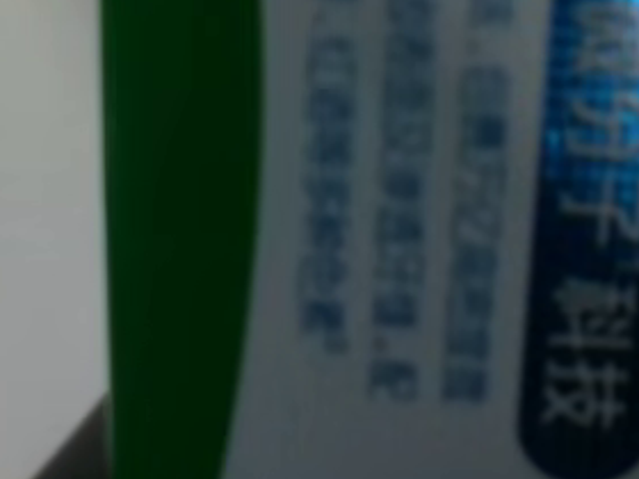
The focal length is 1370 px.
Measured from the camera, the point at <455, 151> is 7.8 cm away.
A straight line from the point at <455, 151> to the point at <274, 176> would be 1.1 cm long.
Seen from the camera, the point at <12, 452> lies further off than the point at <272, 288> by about 10.6 cm.
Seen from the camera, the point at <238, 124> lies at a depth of 7.9 cm.
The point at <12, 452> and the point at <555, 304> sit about 12.2 cm from each other.
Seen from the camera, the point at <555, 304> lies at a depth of 8.0 cm.
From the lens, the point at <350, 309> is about 8.2 cm away.
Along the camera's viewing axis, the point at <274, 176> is 7.9 cm out.
